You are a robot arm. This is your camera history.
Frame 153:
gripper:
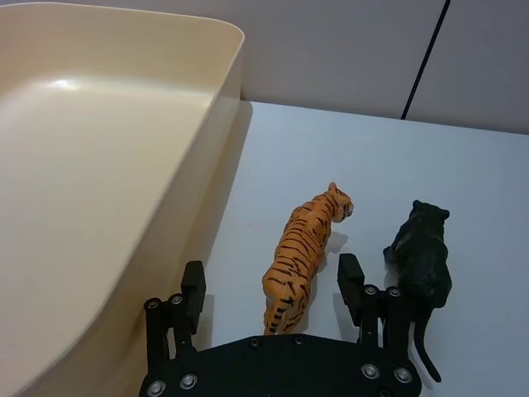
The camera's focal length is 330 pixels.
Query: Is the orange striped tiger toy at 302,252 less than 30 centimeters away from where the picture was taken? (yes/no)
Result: yes
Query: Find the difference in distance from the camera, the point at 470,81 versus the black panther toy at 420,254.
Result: 15.8 centimeters
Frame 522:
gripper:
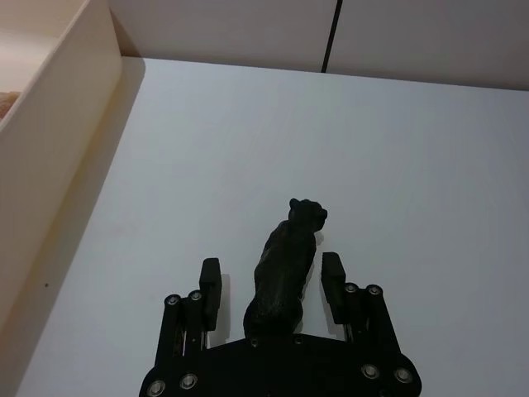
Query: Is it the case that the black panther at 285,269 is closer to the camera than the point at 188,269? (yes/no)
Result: yes
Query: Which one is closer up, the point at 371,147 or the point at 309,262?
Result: the point at 309,262
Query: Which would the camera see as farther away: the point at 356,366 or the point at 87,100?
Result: the point at 87,100
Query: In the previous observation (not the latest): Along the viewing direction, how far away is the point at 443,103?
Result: 34.3 centimeters
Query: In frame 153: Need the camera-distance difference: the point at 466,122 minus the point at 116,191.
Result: 8.4 centimeters
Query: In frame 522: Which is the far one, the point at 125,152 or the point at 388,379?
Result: the point at 125,152
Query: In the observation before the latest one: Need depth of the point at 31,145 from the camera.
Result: 29.9 centimeters
